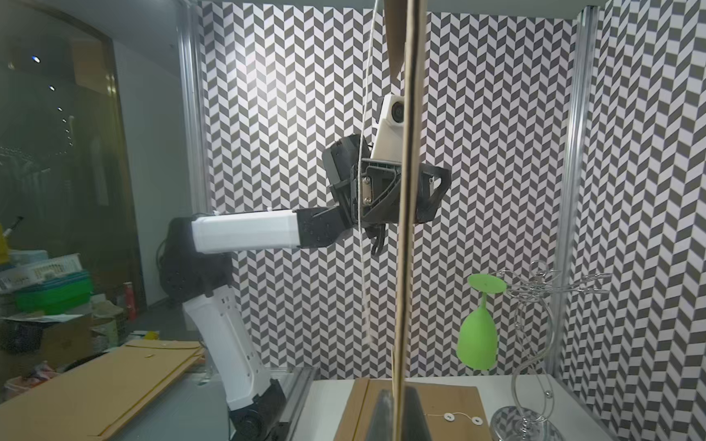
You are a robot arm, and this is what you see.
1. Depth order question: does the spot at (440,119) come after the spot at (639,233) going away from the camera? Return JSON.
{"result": true}
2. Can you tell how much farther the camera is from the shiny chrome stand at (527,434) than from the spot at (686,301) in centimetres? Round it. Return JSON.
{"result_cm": 11}
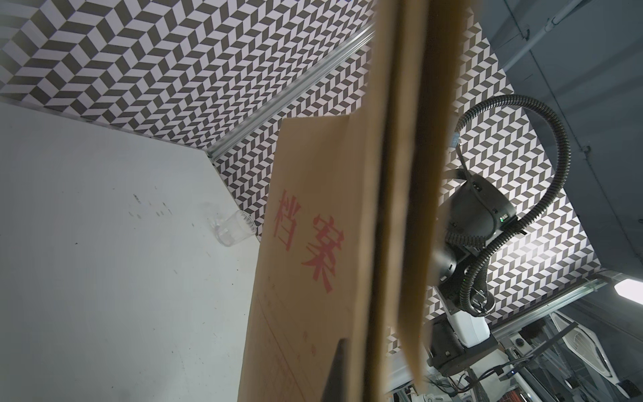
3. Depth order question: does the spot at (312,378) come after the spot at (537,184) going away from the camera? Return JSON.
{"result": false}
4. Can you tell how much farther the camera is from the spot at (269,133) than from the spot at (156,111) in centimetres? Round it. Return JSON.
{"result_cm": 25}
